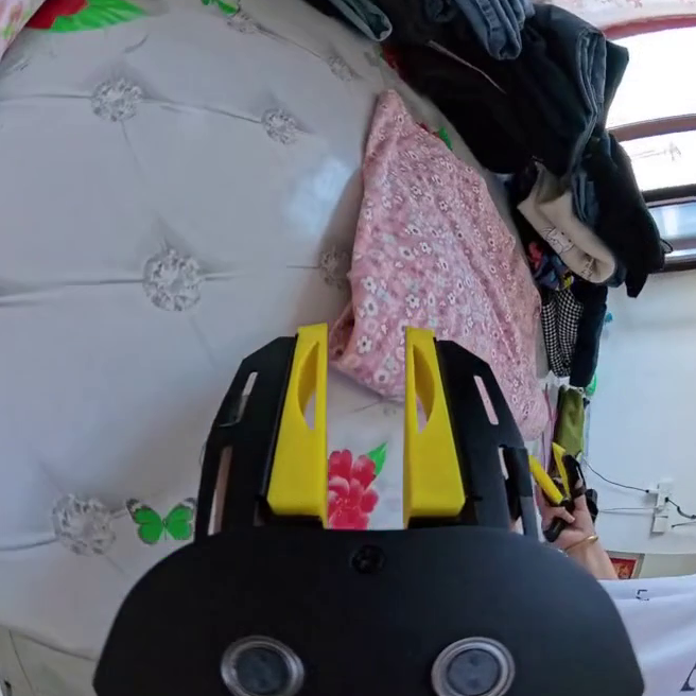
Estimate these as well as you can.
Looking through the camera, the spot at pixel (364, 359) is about 21 centimeters away.
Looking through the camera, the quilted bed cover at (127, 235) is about 13 centimeters away.
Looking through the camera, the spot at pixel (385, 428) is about 25 centimeters away.
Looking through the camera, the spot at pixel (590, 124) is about 34 centimeters away.
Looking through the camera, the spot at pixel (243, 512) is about 6 centimeters away.
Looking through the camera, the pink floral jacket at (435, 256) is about 30 centimeters away.
